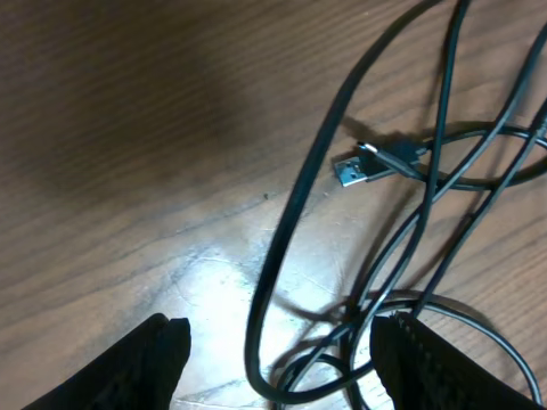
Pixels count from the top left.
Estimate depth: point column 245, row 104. Close to 17.1 centimeters.
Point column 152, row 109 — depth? 16.6 centimeters, roughly.
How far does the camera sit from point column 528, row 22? The depth is 18.7 centimeters.
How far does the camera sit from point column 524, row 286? It's about 21.1 centimeters away.
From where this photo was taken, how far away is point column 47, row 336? Looks like 17.3 centimeters.
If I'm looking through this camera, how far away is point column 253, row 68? It's 17.0 centimeters away.
